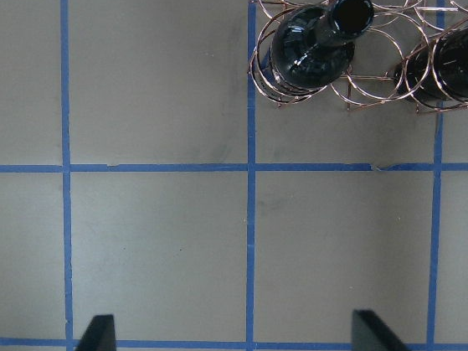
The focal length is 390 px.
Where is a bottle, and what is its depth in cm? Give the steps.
Pixel: (312, 45)
Edges: (283, 19), (352, 56)
Size in the image = √((352 - 283)² + (56 - 19)²) = 78 px
Real size ≈ 6.7 cm
Distance from the camera = focal length × real size / size in the image = 390 × 6.7 / 78 = 33.5 cm
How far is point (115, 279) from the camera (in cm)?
52.1
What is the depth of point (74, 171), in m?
0.51
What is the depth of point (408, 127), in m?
0.49
